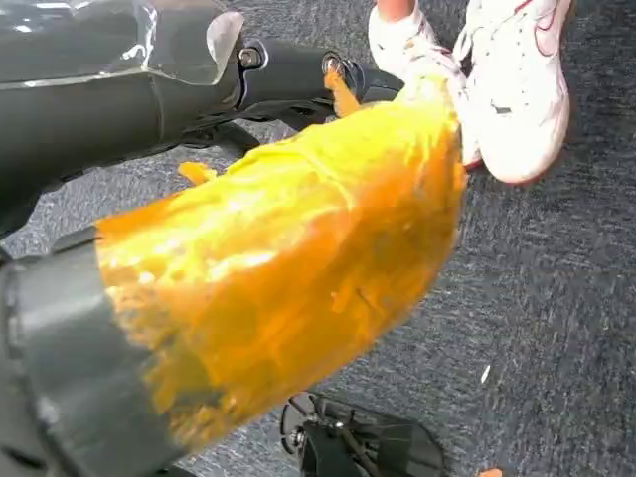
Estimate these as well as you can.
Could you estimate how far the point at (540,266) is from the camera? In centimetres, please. About 58.6 centimetres.
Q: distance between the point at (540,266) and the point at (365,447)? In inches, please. About 13.4 inches.
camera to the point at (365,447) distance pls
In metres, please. About 0.591 metres.
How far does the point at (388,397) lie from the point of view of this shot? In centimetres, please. About 62.0 centimetres.
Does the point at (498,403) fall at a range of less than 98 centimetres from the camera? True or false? True.
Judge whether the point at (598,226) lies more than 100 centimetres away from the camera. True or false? False.
